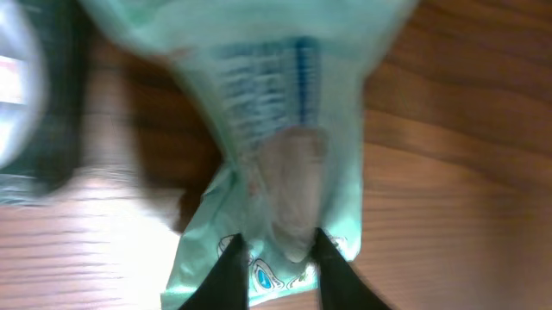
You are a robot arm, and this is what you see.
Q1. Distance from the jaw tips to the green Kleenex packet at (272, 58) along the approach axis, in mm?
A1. 24

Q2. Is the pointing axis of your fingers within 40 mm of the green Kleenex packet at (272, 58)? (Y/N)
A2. N

